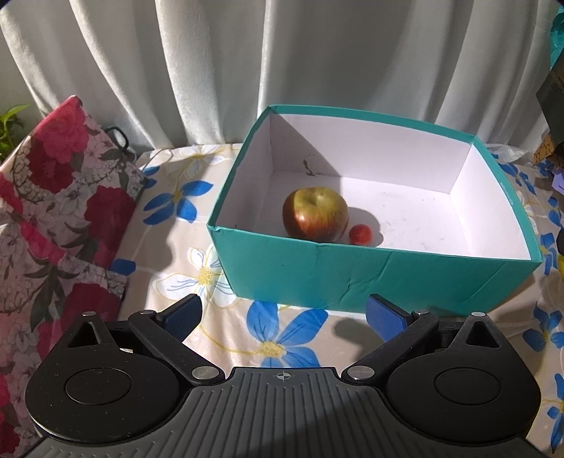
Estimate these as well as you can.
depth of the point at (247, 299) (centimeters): 26
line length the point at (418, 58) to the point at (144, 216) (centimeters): 50
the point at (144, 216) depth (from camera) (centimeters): 34
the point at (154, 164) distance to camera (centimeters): 42
